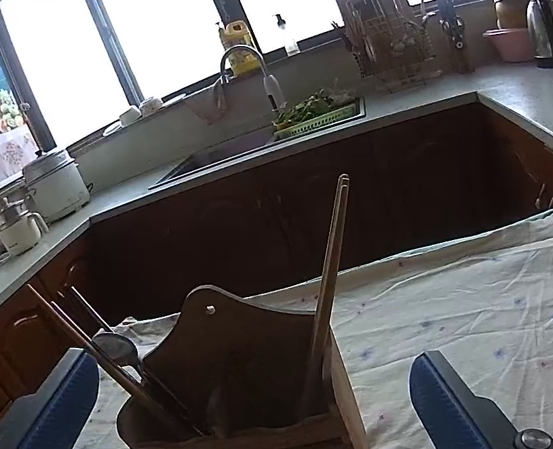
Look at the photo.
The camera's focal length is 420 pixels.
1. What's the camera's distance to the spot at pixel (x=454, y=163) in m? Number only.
1.17
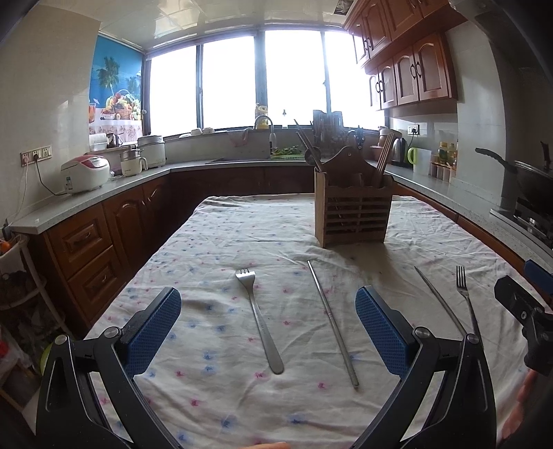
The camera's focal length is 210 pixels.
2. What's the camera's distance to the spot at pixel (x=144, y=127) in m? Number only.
1.96
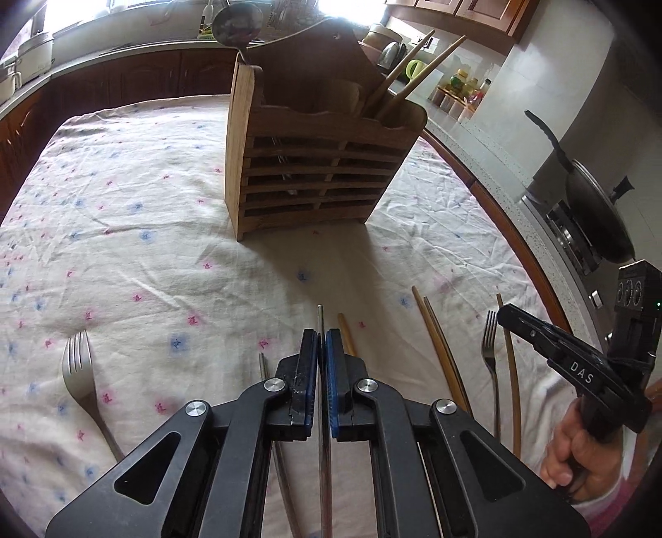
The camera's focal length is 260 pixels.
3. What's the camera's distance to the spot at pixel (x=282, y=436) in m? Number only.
0.06
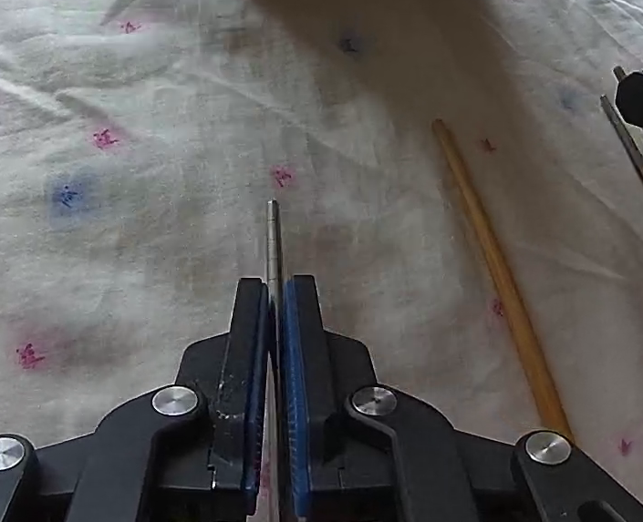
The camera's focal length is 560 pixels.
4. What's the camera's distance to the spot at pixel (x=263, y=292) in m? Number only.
0.12
